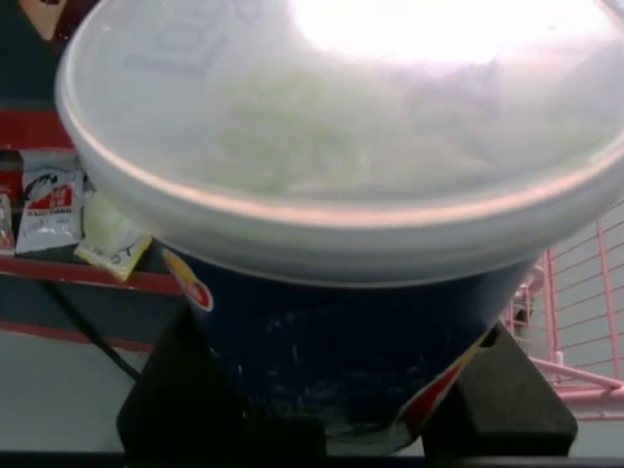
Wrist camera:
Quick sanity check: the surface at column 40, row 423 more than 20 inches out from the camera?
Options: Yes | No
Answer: Yes
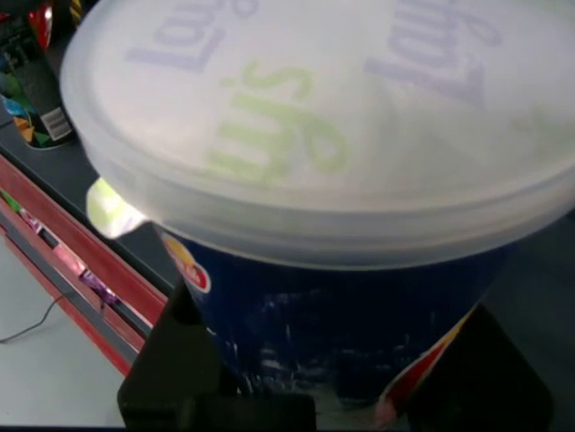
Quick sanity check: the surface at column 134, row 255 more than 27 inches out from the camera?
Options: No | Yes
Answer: No
